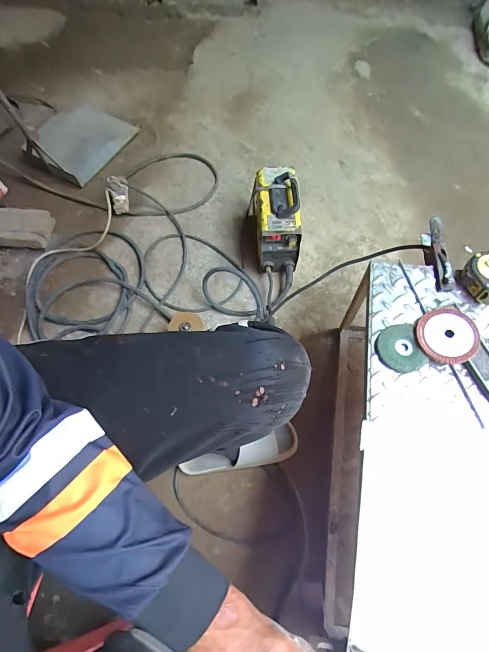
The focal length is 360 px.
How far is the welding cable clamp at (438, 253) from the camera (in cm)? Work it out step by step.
Opposite edges: (430, 218), (448, 291)
Physical span ≈ 14.6 cm
Span in pixels = √((448 − 430)² + (291 − 218)²) = 75 px
Depth = focal length × physical span ÷ span in pixels = 360 × 14.6 ÷ 75 = 70.1 cm
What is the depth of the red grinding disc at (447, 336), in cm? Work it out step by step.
Opposite edges: (414, 336), (480, 336)
Physical span ≈ 10.9 cm
Span in pixels = 480 − 414 = 66 px
Depth = focal length × physical span ÷ span in pixels = 360 × 10.9 ÷ 66 = 59.5 cm
